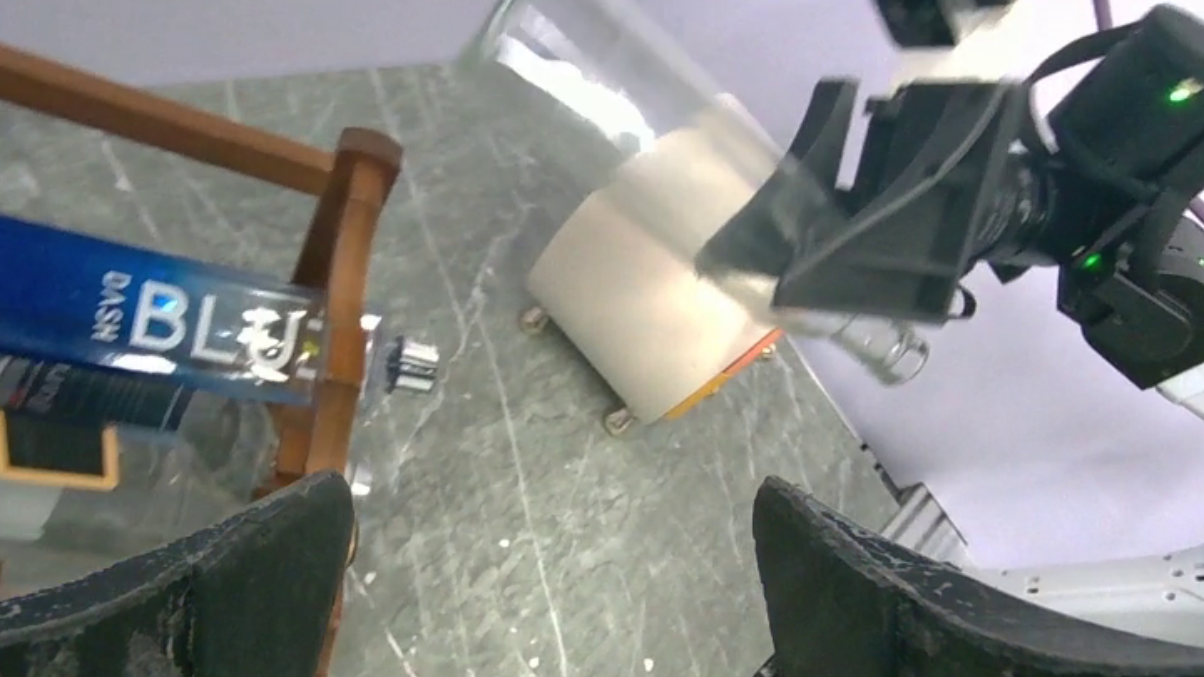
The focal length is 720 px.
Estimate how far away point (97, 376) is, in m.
0.329
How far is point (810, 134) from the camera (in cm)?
35.5
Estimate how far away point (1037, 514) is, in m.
0.822
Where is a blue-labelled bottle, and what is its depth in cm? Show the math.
Location: (72, 300)
Edge pixels: (80, 367), (103, 239)
Apparent span = sqrt((103 - 80)^2 + (367 - 239)^2) = 130 px
True span: about 5.8 cm
Distance = focal length * true span / apparent span = 720 * 5.8 / 130 = 32.1 cm
